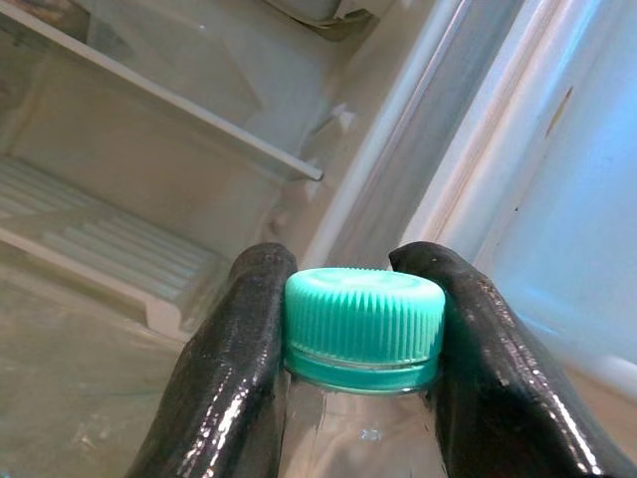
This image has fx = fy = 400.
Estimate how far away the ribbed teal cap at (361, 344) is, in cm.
7.2
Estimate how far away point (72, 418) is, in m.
0.351
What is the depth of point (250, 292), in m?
0.072
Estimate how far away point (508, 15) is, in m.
0.196
